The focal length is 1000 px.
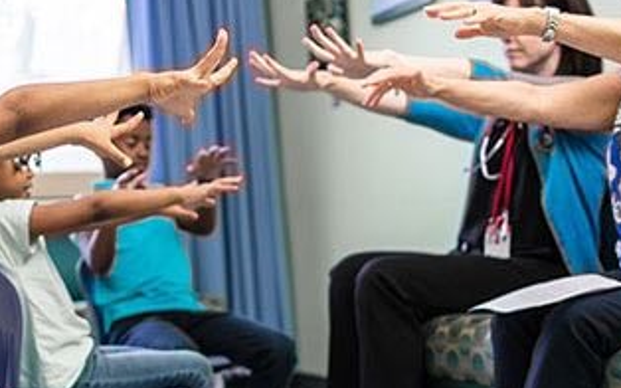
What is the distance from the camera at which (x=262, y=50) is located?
13.7 ft

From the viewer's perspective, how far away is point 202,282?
158 inches

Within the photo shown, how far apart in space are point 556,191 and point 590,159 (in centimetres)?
10

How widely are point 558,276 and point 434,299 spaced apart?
0.28 metres

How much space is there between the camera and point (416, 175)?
3.43m

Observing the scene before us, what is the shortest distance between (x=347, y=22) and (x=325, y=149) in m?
0.51

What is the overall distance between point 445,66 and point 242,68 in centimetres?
193

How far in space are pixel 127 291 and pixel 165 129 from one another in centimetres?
148

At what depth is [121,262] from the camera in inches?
101

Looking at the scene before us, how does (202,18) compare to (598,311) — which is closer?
(598,311)

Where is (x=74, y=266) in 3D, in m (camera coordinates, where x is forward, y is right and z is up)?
(3.39, -0.81, -0.25)

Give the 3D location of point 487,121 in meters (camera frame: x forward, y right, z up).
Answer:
(2.38, 0.42, 0.17)

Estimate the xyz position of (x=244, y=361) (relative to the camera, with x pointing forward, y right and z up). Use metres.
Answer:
(2.48, -0.17, -0.42)

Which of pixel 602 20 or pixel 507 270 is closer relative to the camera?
pixel 602 20

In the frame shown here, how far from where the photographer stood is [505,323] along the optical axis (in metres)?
1.80

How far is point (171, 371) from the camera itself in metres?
1.98

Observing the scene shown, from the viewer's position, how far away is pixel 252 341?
2494 millimetres

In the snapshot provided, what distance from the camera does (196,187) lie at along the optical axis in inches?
75.0

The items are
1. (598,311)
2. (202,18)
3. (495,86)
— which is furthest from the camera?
(202,18)

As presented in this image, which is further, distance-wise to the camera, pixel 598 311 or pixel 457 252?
pixel 457 252

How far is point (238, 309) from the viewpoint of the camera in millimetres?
4004

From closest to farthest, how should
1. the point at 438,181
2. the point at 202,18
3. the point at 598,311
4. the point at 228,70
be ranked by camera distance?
the point at 228,70
the point at 598,311
the point at 438,181
the point at 202,18

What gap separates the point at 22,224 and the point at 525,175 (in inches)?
42.9
